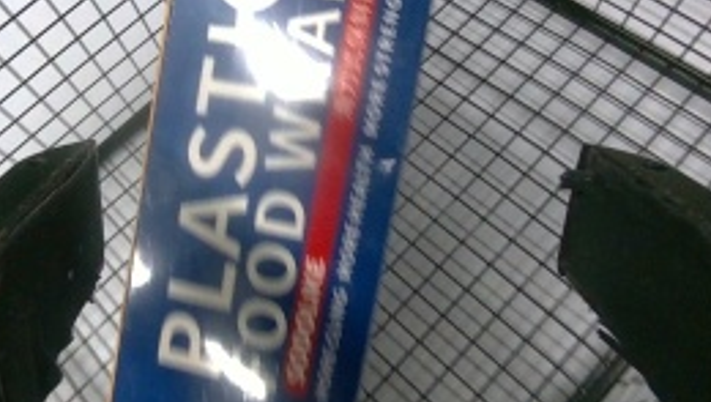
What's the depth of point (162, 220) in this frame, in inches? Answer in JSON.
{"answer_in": 4.5}
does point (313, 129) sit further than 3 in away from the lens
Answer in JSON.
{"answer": true}
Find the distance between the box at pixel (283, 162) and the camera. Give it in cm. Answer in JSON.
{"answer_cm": 11.4}
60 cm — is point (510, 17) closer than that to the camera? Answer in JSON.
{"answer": true}
